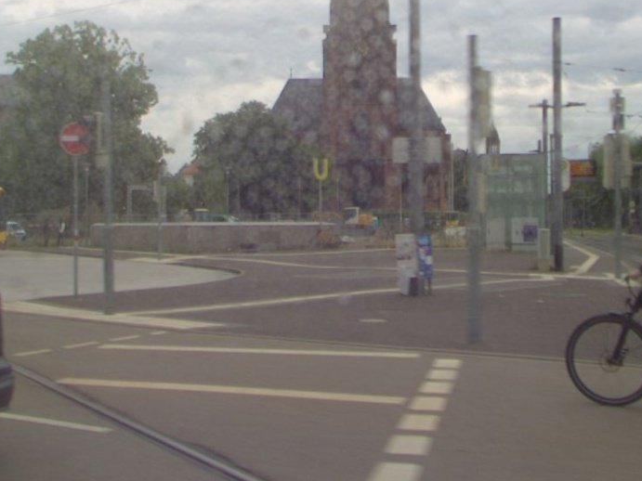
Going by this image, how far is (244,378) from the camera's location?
889 cm

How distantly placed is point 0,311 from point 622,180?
68.8ft

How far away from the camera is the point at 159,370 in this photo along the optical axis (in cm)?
946

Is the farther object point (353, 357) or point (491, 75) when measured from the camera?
point (491, 75)

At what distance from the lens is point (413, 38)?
59.5 ft

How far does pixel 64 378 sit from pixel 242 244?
113 ft

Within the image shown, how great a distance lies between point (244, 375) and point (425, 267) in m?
9.67

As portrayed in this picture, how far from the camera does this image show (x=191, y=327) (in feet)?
42.4

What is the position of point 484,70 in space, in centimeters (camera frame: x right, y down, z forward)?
(201, -203, 1120)

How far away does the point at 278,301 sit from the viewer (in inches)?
707

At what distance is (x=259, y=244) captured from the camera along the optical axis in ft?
144

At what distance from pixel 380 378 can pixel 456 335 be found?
360 centimetres

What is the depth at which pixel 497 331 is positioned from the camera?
12907mm

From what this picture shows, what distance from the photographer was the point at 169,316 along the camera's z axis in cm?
1517

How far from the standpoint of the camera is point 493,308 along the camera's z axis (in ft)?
53.8

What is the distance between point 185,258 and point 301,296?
2076cm

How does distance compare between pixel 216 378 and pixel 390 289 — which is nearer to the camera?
pixel 216 378

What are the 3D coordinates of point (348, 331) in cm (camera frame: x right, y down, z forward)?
(39, 121, 1267)

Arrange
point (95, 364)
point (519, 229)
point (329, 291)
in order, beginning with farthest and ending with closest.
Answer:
point (519, 229), point (329, 291), point (95, 364)

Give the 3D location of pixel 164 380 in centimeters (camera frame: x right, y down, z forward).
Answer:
(-151, 129, 885)

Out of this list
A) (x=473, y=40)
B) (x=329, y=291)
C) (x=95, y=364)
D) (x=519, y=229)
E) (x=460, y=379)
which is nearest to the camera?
(x=460, y=379)

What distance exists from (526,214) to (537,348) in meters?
30.5

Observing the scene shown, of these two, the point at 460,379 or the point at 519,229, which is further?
the point at 519,229
